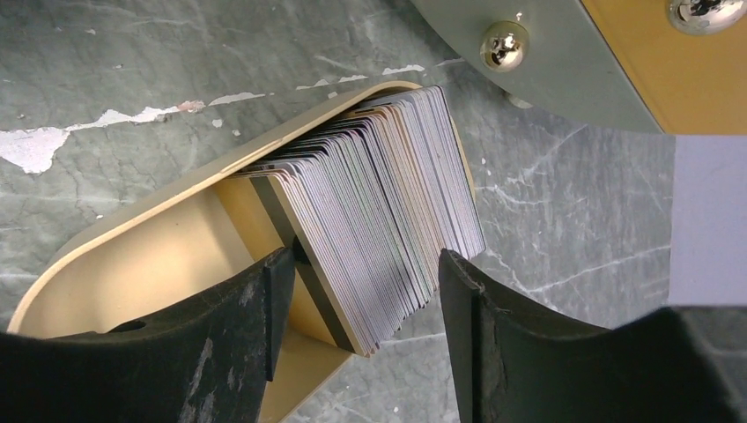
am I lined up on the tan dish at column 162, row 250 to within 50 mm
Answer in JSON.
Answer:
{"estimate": false}
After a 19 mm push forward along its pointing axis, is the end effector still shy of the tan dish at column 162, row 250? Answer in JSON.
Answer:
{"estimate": false}
